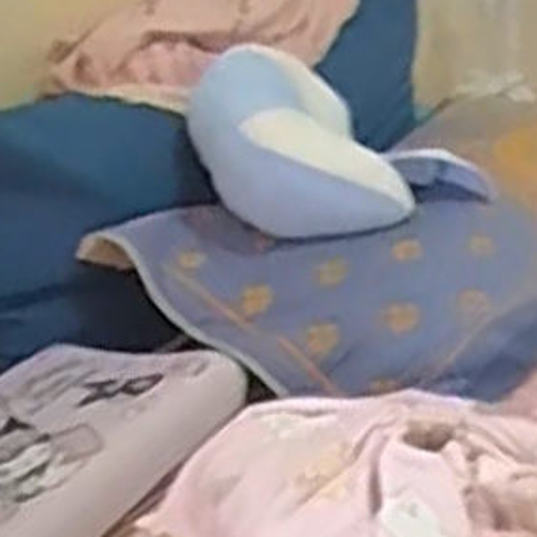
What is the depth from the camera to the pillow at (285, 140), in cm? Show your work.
Edge pixels: (231, 47), (372, 231)
Actual size parallel to the image plane ≈ 25.7 cm
Apparent size = √((372 − 231)² + (231 − 47)²) = 232 px
Focal length ≈ 1350 px
Distance = focal length × actual size ÷ apparent size = 1350 × 25.7 ÷ 232 = 149.5 cm
